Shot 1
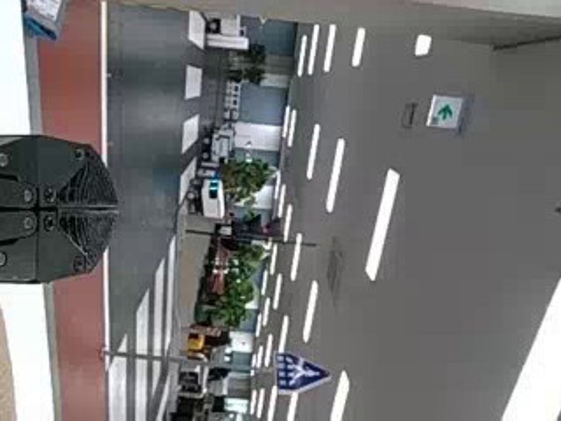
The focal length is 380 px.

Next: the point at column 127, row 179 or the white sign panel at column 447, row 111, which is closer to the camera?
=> white sign panel at column 447, row 111
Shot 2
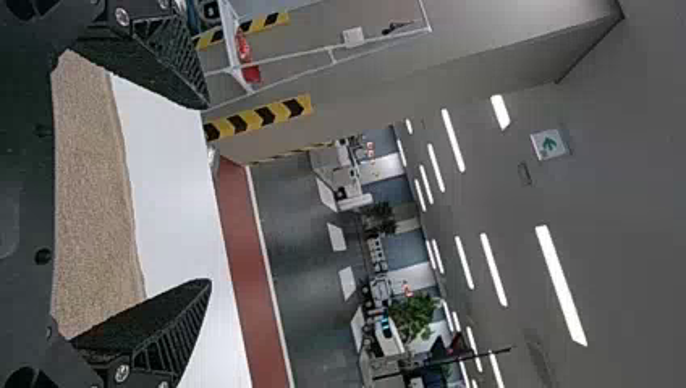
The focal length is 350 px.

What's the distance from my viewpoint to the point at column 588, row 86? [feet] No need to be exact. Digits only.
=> 8
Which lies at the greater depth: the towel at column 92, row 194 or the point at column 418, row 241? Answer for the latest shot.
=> point at column 418, row 241
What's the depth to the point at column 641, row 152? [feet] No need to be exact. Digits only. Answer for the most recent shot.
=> 7
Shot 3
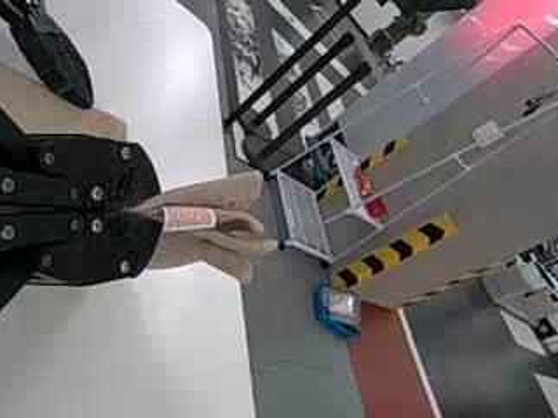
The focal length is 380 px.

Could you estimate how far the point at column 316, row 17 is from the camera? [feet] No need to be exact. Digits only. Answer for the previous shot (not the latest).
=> 8
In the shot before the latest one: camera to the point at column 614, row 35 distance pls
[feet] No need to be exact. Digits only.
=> 7
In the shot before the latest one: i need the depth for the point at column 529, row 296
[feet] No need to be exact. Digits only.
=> 15
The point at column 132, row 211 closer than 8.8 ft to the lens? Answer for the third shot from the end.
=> no
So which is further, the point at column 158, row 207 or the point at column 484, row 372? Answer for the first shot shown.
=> point at column 158, row 207
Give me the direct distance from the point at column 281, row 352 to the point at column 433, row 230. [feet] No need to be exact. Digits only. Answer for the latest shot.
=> 3
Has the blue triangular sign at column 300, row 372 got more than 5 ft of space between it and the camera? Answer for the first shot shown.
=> yes
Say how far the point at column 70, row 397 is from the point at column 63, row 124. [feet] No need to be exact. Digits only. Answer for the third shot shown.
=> 1
